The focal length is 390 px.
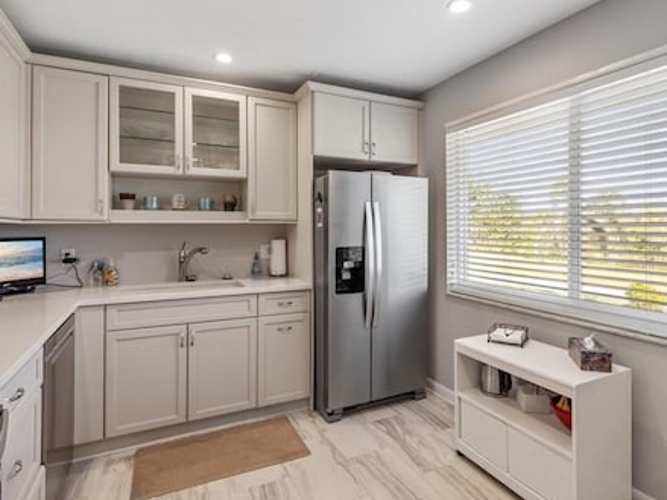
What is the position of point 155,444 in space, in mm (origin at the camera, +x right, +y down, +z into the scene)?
(-1117, 1222, 2653)

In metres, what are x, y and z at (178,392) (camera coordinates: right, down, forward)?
(-0.99, 0.91, 2.67)

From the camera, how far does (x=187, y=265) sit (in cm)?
323

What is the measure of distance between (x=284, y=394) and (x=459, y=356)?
1324 mm

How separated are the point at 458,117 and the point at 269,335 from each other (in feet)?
7.08

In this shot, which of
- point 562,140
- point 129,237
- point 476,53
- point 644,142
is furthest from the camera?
point 129,237

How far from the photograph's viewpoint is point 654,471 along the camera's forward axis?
71.6 inches

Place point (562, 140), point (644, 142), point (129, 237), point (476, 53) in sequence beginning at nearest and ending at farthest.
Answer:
point (644, 142) → point (562, 140) → point (476, 53) → point (129, 237)

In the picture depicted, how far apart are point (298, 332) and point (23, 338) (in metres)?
1.73

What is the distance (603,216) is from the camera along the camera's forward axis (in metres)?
1.98

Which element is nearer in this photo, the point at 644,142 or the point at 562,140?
the point at 644,142

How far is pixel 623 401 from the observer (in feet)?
5.93

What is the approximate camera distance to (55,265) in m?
2.91

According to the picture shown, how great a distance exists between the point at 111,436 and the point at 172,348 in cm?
58

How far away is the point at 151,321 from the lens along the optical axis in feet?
8.45

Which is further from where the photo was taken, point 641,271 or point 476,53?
point 476,53

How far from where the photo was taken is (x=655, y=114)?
173cm

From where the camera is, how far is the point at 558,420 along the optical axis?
2.00 m

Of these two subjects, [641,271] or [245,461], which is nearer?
[641,271]

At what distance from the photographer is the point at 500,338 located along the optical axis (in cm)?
227

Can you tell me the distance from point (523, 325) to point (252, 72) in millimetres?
2610

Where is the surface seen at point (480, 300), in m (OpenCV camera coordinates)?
(1.05, 0.35, 2.75)

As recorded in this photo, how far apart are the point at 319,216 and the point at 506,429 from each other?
69.7 inches
